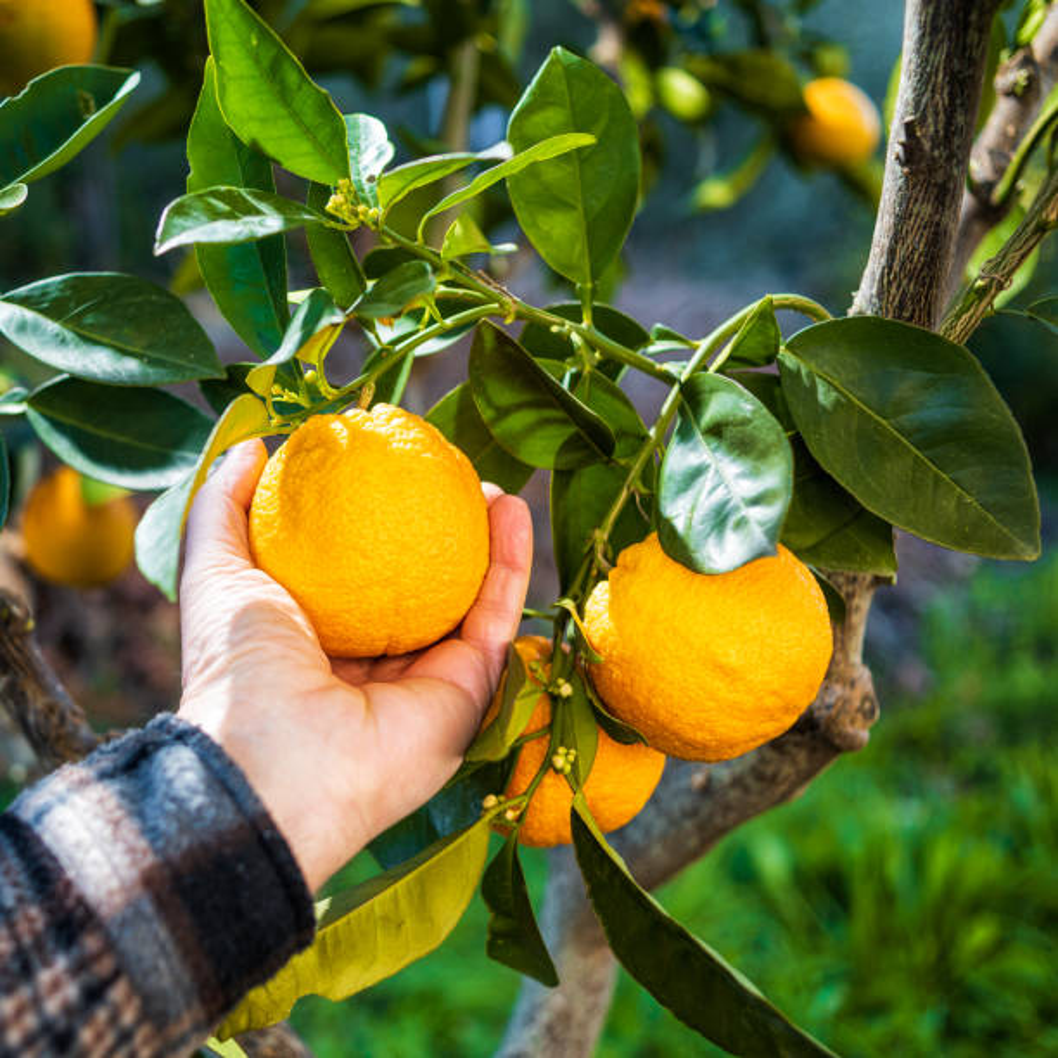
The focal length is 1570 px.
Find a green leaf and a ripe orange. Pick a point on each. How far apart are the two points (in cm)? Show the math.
Green leaf: pixel (253, 261), depth: about 53.0 cm
Ripe orange: pixel (372, 529), depth: about 48.3 cm
Offset across the image: about 10.1 cm
Depth offset = 53.0 - 48.3 = 4.7 cm
Total distance = sqrt(offset across the image^2 + depth offset^2) = sqrt(10.1^2 + 4.7^2) = 11.1 cm
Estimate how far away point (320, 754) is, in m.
0.488
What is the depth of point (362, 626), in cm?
50.4
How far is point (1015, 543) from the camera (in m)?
0.469
